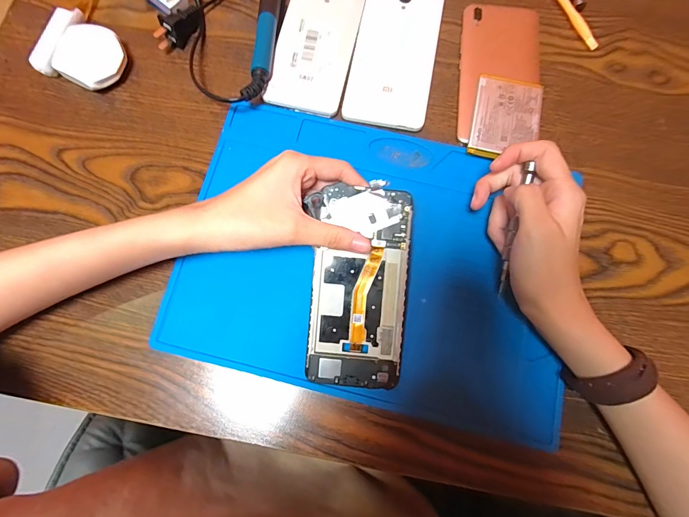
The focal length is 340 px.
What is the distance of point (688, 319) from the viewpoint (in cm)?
28.9

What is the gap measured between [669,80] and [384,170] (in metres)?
0.29

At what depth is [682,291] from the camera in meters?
0.29

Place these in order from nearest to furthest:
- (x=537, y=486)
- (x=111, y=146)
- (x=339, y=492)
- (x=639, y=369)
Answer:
(x=639, y=369)
(x=537, y=486)
(x=111, y=146)
(x=339, y=492)

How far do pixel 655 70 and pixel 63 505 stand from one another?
59.0 centimetres

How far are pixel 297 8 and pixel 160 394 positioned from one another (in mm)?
368

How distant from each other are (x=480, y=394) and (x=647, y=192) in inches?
9.20

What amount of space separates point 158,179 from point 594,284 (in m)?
0.38

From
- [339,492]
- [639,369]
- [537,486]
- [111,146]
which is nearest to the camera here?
[639,369]

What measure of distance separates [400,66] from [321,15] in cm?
9.3

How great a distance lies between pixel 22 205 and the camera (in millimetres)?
290

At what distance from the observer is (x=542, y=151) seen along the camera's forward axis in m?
0.24

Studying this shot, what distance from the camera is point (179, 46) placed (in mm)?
321

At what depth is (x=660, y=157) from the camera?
0.32 m

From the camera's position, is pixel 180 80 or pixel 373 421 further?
pixel 180 80

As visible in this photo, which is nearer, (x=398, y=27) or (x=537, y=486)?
(x=537, y=486)

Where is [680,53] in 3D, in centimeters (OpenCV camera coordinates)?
(32.6, -20.0, 33.6)

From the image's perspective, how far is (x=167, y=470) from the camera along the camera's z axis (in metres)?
0.29

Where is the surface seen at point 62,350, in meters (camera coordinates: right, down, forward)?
(-0.227, 0.073, 0.269)

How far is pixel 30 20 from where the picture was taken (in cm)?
32.9

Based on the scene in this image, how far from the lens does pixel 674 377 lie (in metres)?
0.28

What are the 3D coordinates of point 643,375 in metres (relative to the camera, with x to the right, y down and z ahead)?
(0.186, 0.073, 0.223)

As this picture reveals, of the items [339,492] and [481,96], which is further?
[339,492]
